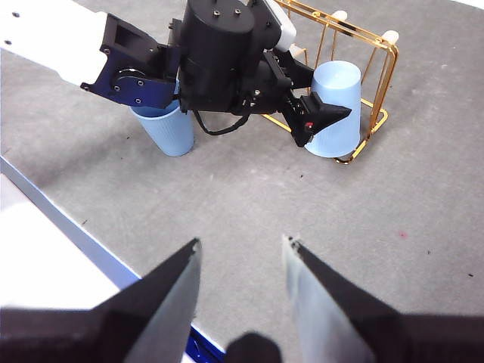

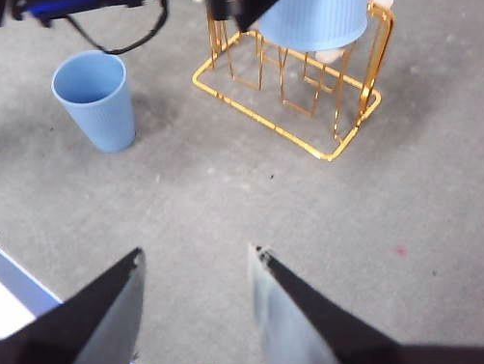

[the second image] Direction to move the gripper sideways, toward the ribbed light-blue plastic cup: left.
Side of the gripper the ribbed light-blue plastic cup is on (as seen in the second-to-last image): right
